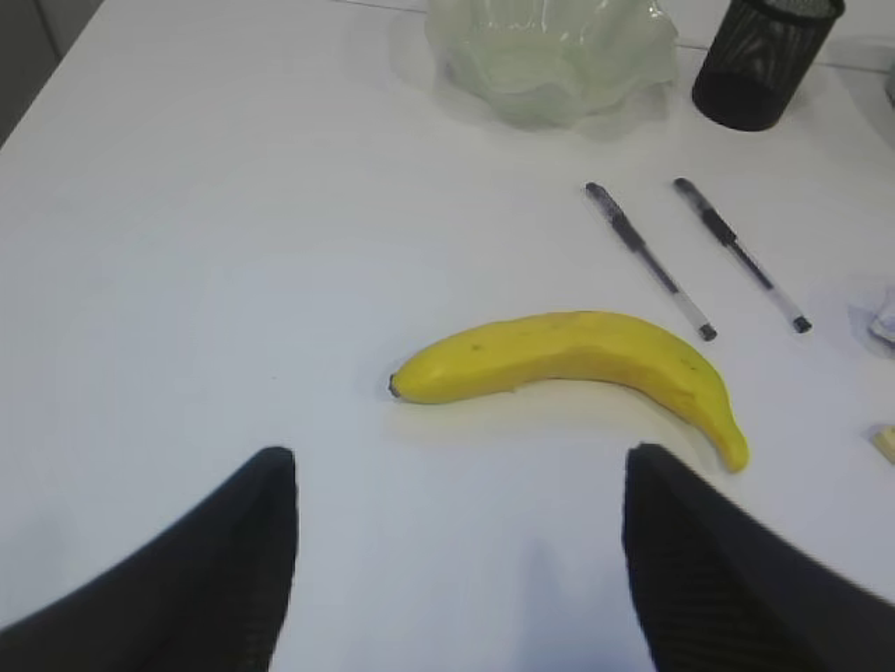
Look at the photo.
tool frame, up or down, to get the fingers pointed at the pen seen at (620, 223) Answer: Down
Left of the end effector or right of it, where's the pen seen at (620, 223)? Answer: Right
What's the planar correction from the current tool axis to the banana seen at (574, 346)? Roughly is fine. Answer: Right 67 millimetres / down 84 millimetres
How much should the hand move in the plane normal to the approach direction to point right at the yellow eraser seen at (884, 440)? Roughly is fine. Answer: Right 252 millimetres / down 142 millimetres
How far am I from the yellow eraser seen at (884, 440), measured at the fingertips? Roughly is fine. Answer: About 384 millimetres
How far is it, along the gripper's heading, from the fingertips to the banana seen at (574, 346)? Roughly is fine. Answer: About 254 millimetres
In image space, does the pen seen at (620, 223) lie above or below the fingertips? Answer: Above
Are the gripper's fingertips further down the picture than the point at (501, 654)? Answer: No
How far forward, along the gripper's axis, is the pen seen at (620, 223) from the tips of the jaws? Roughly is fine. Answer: About 389 millimetres
